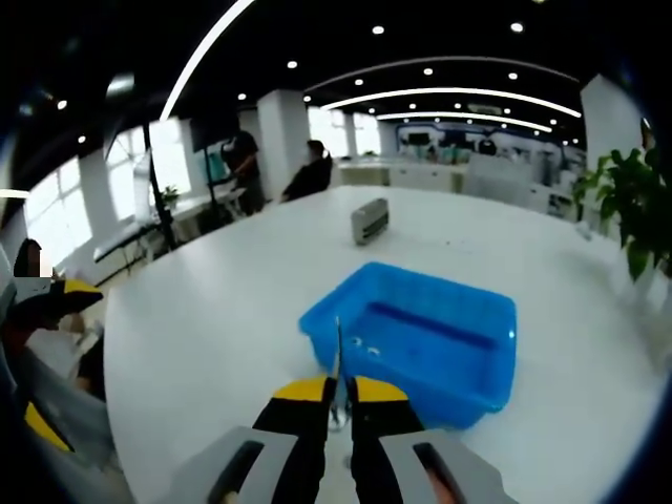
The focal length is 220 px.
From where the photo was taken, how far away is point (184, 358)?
0.202m

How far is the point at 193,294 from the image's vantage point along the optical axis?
1.079ft

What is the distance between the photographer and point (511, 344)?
12.5cm

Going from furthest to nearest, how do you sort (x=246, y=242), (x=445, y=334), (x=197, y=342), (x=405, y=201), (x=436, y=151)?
(x=436, y=151) > (x=405, y=201) > (x=246, y=242) > (x=197, y=342) > (x=445, y=334)

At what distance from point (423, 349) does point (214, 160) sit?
1774mm

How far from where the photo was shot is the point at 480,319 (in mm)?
189

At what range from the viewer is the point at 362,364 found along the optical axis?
15.3cm

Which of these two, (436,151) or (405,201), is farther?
(436,151)

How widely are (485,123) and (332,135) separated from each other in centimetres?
368.0

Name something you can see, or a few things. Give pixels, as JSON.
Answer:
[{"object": "tweezers", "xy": [337, 364]}]

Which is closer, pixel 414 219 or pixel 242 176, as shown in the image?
pixel 414 219

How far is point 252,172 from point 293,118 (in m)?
1.735

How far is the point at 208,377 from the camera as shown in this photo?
0.596 ft

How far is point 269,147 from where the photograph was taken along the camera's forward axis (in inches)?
128.38

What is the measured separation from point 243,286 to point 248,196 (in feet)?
6.932

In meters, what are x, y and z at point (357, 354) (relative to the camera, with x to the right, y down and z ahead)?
(0.013, 0.063, 0.150)

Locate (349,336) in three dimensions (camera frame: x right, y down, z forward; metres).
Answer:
(0.011, 0.073, 0.226)

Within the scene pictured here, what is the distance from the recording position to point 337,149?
16.205 ft
